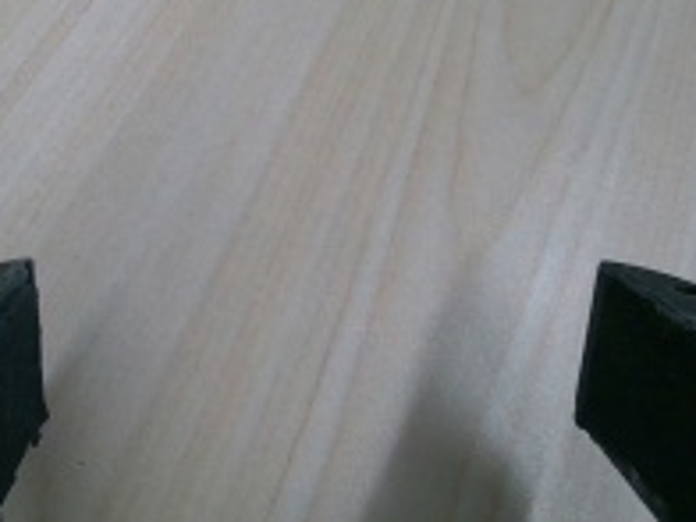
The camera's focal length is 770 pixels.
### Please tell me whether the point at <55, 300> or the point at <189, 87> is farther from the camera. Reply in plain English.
The point at <189, 87> lies farther out.

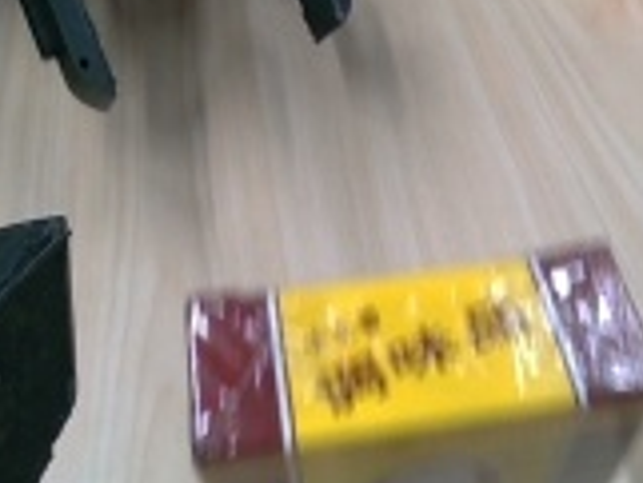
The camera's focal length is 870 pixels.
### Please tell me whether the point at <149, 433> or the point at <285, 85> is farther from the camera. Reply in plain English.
The point at <285, 85> lies farther out.

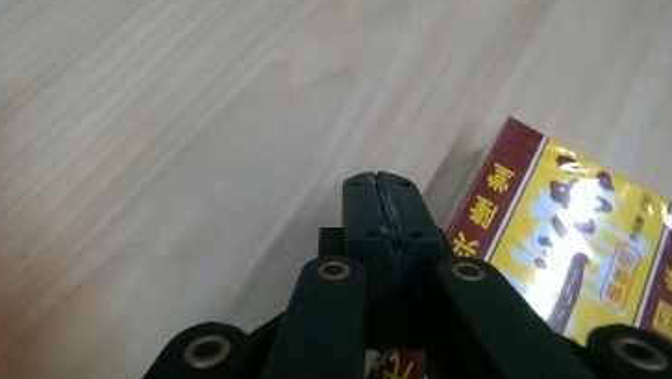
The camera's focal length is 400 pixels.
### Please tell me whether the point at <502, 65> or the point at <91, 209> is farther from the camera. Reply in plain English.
The point at <502, 65> lies farther out.

